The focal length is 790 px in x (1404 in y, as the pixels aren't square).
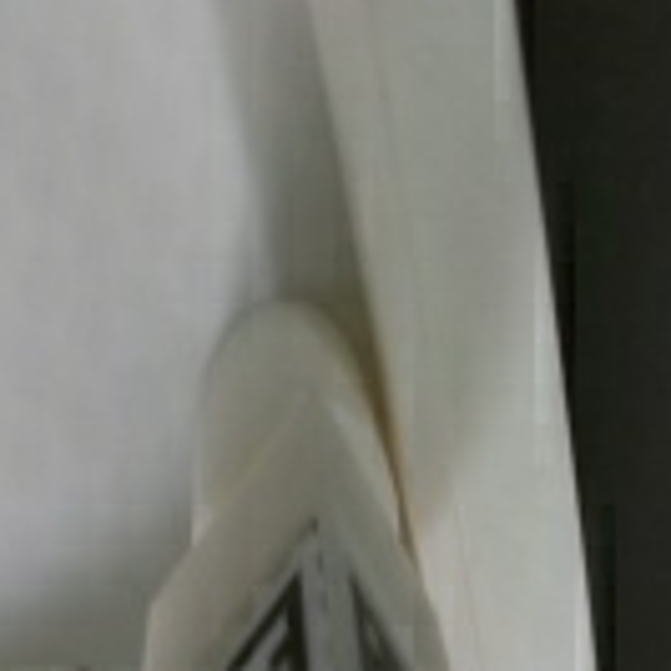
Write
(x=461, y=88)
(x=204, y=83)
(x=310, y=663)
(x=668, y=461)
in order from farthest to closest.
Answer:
(x=668, y=461), (x=204, y=83), (x=461, y=88), (x=310, y=663)

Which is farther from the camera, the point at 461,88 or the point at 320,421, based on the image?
the point at 461,88

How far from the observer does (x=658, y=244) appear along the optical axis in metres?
0.156

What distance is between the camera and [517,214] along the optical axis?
121 mm

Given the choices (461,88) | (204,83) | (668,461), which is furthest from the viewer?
(668,461)

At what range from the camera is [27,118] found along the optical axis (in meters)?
0.135

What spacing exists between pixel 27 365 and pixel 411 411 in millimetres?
67

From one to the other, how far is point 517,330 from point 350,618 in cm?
5.6

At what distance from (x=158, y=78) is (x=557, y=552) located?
0.081 meters

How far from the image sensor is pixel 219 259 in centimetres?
14.3

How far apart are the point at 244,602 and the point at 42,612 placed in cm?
8.2

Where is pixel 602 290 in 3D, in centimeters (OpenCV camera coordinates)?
(5.3, -0.5, 15.6)

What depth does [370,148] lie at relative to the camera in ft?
0.384

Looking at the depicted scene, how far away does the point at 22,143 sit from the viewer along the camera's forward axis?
0.135 m

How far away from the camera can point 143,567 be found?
152 millimetres

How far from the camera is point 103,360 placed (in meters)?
0.144

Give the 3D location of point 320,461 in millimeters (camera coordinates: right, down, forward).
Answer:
(-2, 8, 95)

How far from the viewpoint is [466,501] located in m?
0.129

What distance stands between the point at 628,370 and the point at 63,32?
0.112m

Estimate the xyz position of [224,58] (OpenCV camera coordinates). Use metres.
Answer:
(-0.019, -0.027, 0.137)

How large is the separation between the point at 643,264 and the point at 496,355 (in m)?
0.048

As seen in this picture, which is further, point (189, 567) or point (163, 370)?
point (163, 370)

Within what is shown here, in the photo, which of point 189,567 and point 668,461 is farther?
point 668,461
